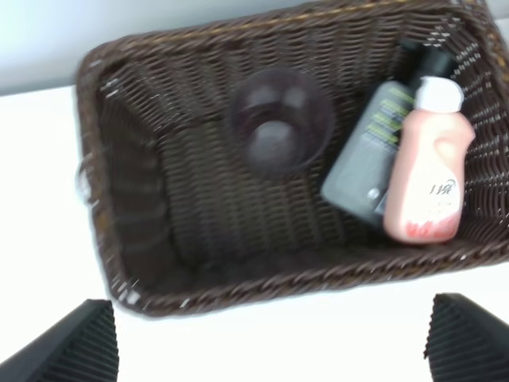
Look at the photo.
the dark basket at (127, 239) left or right of hand = left
the dark green bottle at (374, 151) separation from fingertips (centimetres) = 24.1
nearer to end effector the pink bottle at (425, 170) vs the mauve cup at (274, 122) = pink bottle
the dark basket at (127, 239) camera range (centimetres) = 32.6
